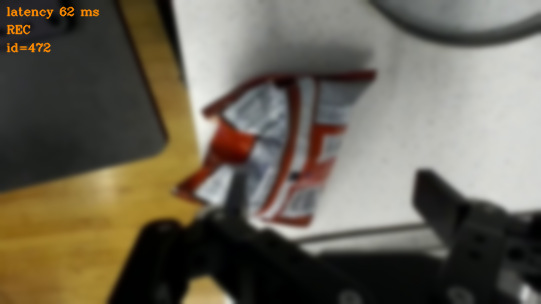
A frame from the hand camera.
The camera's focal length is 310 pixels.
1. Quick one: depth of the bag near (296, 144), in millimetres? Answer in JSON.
{"estimate_mm": 217}
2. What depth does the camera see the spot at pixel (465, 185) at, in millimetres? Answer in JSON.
{"estimate_mm": 302}
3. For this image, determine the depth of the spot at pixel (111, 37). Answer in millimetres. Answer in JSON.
{"estimate_mm": 315}
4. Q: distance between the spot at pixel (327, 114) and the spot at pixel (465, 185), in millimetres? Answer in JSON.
{"estimate_mm": 181}
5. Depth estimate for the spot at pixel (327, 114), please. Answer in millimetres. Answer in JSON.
{"estimate_mm": 220}
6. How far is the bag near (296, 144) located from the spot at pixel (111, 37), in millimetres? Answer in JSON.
{"estimate_mm": 233}
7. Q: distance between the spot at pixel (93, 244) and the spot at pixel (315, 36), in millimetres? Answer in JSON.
{"estimate_mm": 1435}
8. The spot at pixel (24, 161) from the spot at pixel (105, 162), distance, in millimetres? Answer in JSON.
{"estimate_mm": 90}
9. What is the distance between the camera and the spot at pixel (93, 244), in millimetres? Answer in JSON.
{"estimate_mm": 1321}
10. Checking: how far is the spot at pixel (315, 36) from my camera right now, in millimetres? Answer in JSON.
{"estimate_mm": 244}
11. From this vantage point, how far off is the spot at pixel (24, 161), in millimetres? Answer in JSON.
{"estimate_mm": 354}
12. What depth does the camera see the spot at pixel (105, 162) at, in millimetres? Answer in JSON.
{"estimate_mm": 360}
